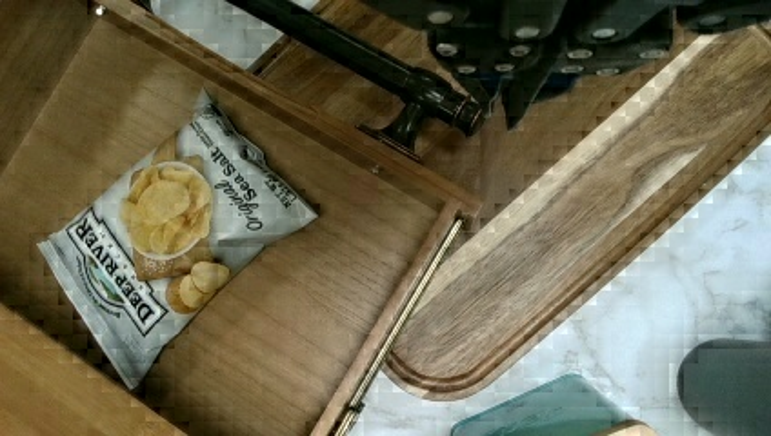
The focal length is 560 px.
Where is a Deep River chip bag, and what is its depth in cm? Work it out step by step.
Position in the image: (151, 249)
Edge pixels: (83, 319), (261, 155)
Apparent size = √((261 − 83)² + (319 − 155)²) = 242 px
Physical size ≈ 18.1 cm
Distance from the camera = focal length × physical size / apparent size = 560 × 18.1 / 242 = 41.9 cm
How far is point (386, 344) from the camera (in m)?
0.393
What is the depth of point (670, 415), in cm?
42.1
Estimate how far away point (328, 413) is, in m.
0.373
